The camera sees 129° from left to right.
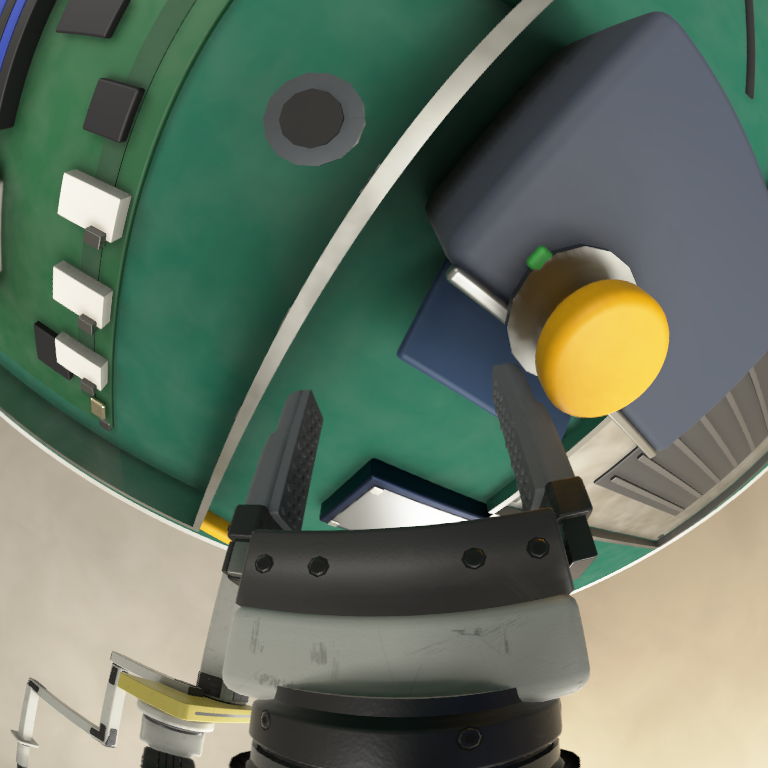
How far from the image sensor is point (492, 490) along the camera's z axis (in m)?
0.31

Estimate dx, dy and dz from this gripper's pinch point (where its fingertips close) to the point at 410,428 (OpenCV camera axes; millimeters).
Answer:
(13, 30, 127)

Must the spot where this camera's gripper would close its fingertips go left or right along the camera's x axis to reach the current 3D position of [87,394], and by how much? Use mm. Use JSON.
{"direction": "left", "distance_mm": 296}

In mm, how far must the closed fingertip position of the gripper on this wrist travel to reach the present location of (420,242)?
89

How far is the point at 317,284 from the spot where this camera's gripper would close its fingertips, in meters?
0.06

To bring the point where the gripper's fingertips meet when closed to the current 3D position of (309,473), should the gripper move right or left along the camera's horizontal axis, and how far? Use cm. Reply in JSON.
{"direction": "left", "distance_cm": 3.3}

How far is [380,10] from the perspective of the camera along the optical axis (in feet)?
0.29

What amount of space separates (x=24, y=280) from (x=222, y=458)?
248 millimetres

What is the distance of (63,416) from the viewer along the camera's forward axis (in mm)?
268

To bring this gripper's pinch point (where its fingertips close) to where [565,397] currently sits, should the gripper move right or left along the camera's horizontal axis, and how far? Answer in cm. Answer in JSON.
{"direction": "right", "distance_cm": 4.4}

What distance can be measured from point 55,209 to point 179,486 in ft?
0.99

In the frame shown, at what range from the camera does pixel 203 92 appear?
112 mm

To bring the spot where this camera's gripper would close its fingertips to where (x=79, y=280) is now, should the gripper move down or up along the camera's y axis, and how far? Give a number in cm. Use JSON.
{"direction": "up", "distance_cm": 7.6}

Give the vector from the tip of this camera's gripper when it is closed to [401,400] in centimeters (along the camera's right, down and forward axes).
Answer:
(0.5, 0.8, 11.0)

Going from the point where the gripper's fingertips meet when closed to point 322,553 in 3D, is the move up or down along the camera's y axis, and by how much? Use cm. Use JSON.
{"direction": "down", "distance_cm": 3.2}

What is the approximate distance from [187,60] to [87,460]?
373 millimetres

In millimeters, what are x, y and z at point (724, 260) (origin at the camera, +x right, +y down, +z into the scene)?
(134, -49, 79)

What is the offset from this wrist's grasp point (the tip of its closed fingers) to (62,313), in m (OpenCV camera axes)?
(-0.274, -0.062, 0.058)

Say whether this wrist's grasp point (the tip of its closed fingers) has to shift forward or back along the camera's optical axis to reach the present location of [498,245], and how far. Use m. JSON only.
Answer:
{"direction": "back", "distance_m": 0.041}

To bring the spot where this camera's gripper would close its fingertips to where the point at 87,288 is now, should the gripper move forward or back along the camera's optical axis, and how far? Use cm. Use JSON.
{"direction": "forward", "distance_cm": 3.4}
